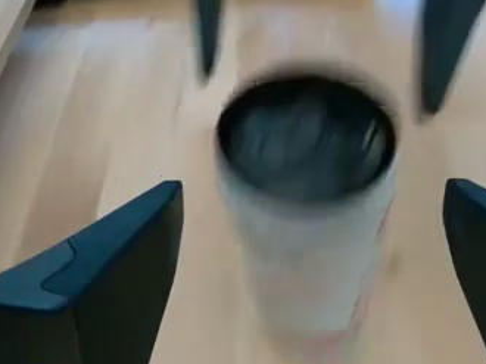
From the jaws, how far left or right is the can at (310,205) in inches? Answer: right: 0.2 inches
What up/down adjustment of the end effector, in its own frame, centers it on the can at (310,205) in inches? Answer: down: 0.7 inches
How far ahead of the fingertips, along the approach axis, is the can at (310,205) in inches? Answer: approx. 1.2 inches
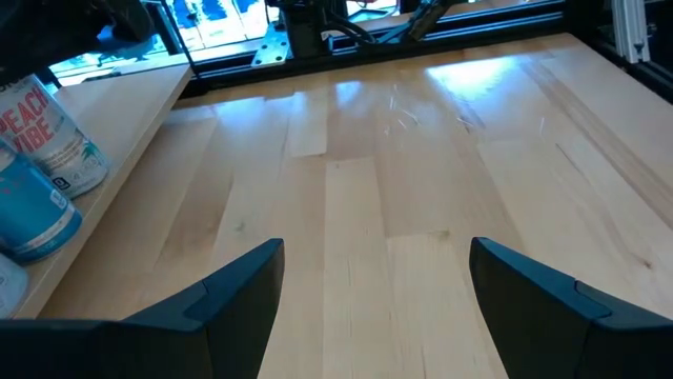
From the jaws, how far left or right is the can at (40,132) in inches? Answer: left: 8.5 inches
What up/down adjustment of the end effector, in its own frame, centers it on the can at (40,132) in inches? Answer: up: 0.6 inches
How far ahead of the fingertips, along the approach axis, is the can at (40,132) in inches? Answer: approx. 5.3 inches
